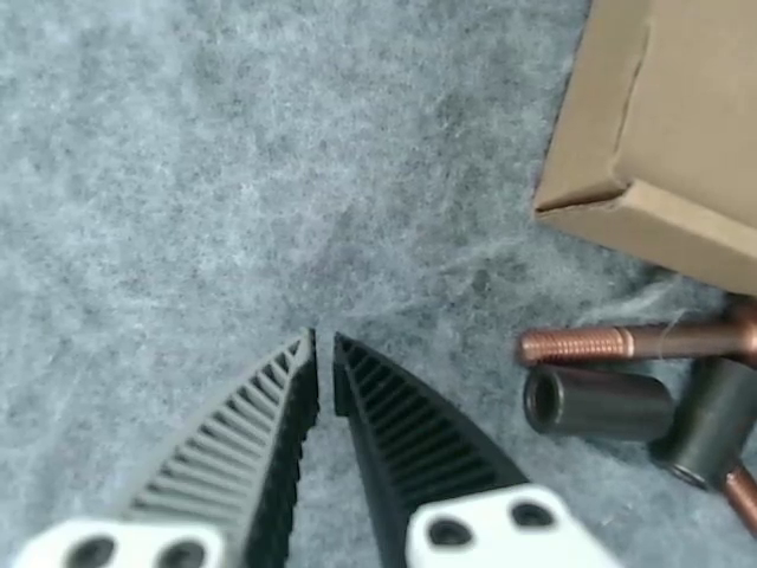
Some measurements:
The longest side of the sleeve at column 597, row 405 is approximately 37 millimetres.
